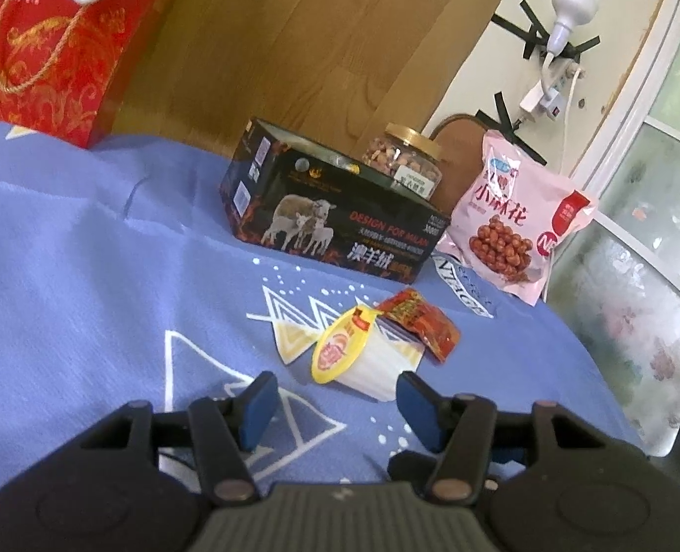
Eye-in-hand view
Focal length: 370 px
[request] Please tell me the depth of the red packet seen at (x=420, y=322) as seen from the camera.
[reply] Its depth is about 29.2 cm.
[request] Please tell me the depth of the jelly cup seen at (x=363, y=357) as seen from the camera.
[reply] Its depth is about 18.0 cm.
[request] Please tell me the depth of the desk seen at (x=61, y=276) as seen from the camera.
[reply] Its depth is about 14.7 cm.
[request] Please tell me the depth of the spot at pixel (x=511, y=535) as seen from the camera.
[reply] Its depth is about 4.3 cm.
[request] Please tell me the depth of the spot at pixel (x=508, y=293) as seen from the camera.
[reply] Its depth is about 58.6 cm.
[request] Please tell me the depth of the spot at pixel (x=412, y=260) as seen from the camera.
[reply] Its depth is about 37.4 cm.
